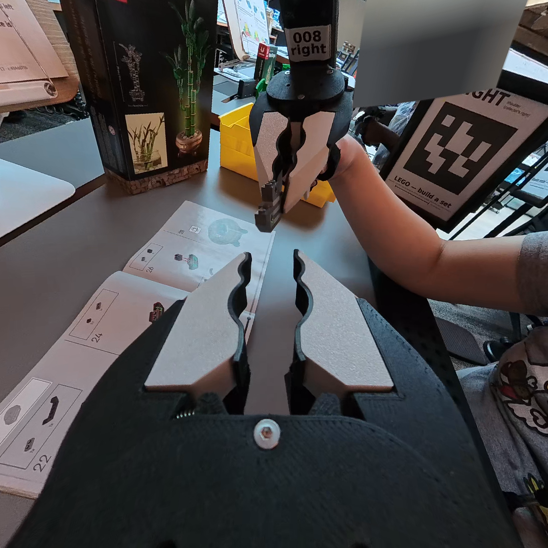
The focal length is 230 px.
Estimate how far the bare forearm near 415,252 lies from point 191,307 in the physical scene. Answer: ~36.1cm
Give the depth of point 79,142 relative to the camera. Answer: ~44.8cm
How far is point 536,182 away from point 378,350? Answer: ~104.3cm
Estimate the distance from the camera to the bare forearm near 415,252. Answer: ~34.9cm
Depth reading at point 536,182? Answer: ~70.5cm
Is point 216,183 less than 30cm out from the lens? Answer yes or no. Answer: no
